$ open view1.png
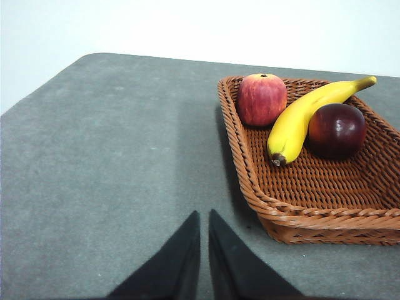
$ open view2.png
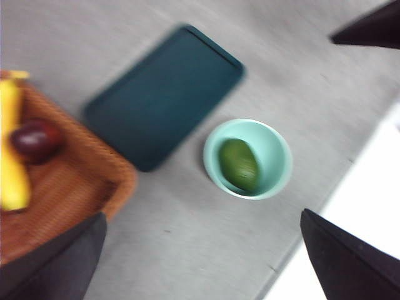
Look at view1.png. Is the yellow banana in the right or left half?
Right

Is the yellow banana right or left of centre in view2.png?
Left

